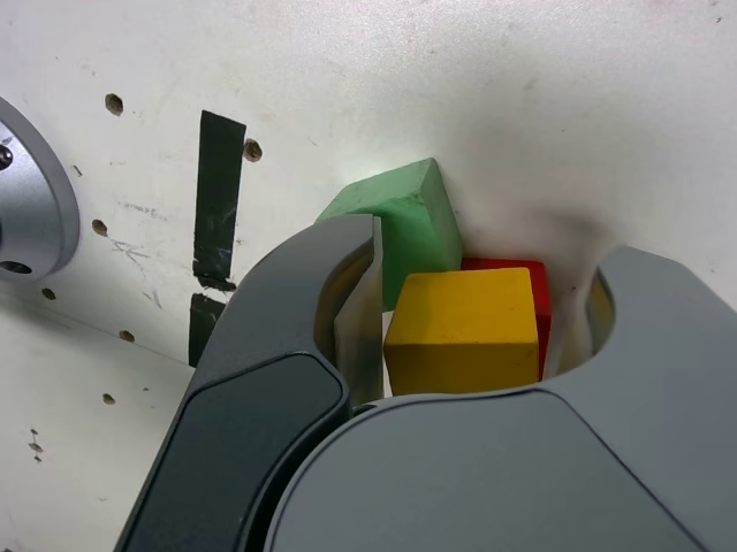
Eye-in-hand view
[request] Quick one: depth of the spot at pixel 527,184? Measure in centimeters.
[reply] 16.2 cm.
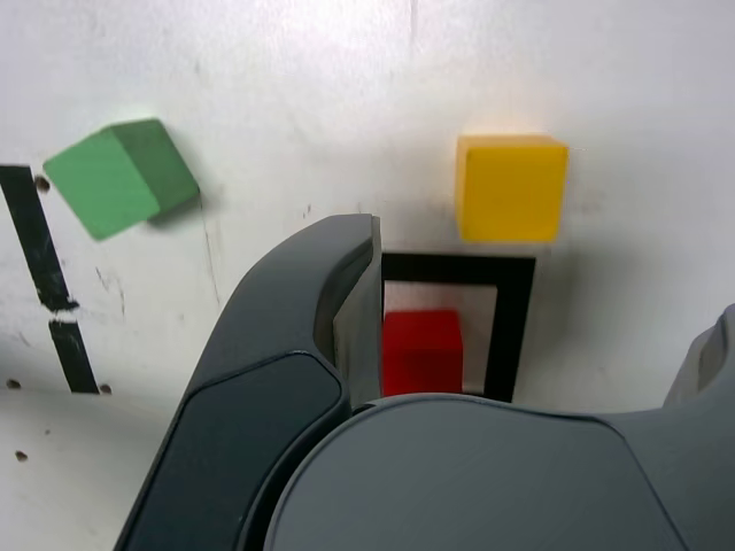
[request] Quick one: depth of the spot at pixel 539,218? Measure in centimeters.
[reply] 19.0 cm.
